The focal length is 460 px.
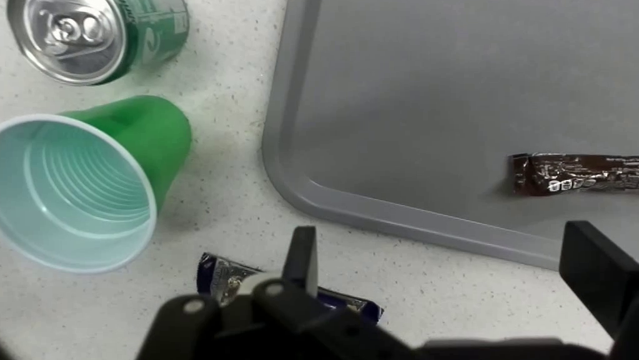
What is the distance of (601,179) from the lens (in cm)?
32.1

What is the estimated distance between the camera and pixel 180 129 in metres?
0.329

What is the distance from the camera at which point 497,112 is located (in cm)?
33.1

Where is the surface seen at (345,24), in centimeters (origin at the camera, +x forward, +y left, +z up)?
(31.4, -1.8, 10.7)

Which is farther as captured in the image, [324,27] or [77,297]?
[77,297]

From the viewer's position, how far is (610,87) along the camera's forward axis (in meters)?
0.318

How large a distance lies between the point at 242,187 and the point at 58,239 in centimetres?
13.2

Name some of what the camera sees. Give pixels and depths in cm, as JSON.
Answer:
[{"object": "grey tray", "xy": [450, 82], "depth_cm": 32.5}, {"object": "brown wrapped bar", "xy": [608, 175], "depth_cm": 31.9}]

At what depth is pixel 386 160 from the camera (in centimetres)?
35.2

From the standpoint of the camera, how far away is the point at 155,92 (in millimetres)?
344

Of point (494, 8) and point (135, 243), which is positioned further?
point (494, 8)

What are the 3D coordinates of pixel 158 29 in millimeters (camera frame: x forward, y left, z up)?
(263, 89, 84)

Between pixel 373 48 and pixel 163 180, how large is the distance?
0.164 m

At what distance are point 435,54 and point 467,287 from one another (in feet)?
0.679

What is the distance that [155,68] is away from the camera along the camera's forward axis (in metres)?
0.338

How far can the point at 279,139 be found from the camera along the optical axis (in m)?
0.336

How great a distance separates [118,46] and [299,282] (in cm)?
17.0

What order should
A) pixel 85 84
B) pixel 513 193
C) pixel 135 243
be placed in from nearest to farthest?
pixel 85 84 → pixel 135 243 → pixel 513 193
